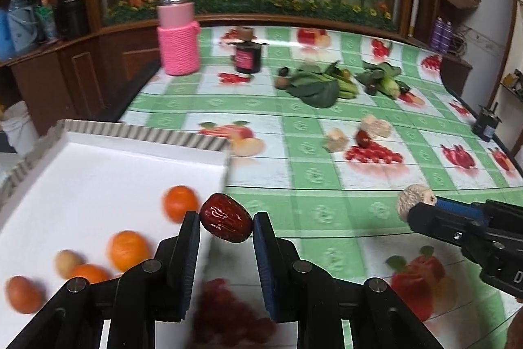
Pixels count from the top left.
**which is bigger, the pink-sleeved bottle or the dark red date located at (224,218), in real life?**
the pink-sleeved bottle

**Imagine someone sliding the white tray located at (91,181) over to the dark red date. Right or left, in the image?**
right

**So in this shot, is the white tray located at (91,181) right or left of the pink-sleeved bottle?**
left

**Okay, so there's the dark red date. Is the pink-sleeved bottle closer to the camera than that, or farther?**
farther

